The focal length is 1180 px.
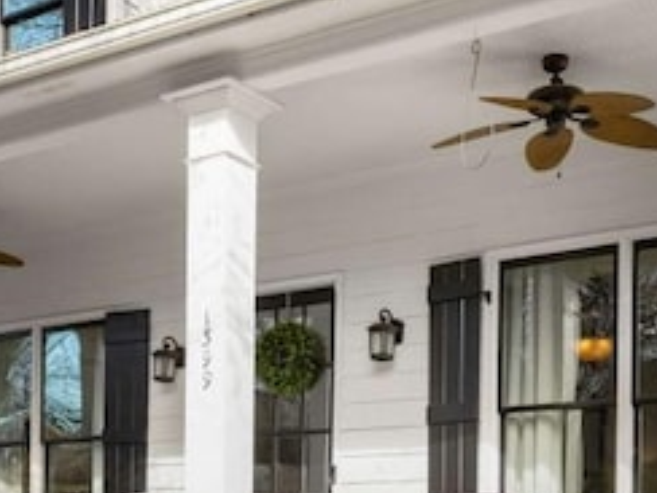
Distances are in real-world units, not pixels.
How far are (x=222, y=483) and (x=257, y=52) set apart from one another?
182 centimetres

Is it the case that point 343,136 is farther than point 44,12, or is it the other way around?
point 44,12

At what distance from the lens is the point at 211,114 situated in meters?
5.15

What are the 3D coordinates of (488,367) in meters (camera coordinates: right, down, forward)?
(0.87, 0.66, 6.33)

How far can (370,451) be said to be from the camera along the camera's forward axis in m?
6.71

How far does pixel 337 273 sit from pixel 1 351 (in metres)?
3.15

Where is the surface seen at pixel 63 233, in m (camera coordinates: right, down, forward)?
(-1.84, -0.09, 8.21)

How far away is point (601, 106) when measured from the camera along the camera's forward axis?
202 inches

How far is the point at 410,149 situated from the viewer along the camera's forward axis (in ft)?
21.4

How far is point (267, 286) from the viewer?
731cm

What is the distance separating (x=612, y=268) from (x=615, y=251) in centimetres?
9

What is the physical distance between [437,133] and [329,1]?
5.54 feet

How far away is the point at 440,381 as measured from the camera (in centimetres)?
646

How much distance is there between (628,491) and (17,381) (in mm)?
4794

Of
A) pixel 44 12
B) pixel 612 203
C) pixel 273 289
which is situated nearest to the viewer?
pixel 612 203

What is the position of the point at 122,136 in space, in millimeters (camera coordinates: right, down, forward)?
(-1034, -545, 5999)

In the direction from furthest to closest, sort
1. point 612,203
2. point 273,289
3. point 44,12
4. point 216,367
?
point 44,12, point 273,289, point 612,203, point 216,367

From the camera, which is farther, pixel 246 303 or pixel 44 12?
pixel 44 12

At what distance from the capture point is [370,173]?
690 cm

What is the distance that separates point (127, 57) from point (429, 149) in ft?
6.32

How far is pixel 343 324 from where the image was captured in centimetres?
696

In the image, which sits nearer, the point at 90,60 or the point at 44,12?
the point at 90,60

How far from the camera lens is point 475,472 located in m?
6.24
